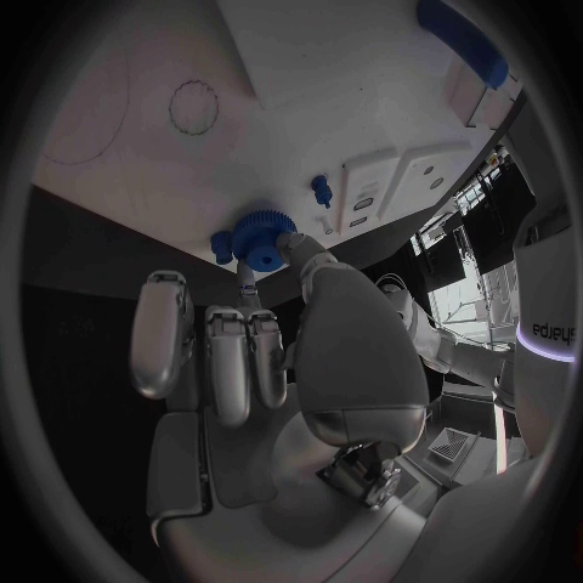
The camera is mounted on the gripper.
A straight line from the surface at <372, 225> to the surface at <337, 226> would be 79 millimetres long.
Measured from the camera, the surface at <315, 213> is 168 millimetres away.
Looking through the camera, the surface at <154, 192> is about 75 millimetres away.
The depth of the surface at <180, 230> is 114 millimetres.
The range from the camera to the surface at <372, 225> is 236 millimetres.
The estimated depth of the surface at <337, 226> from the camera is 207 millimetres.
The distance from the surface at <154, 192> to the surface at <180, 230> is 41 millimetres.
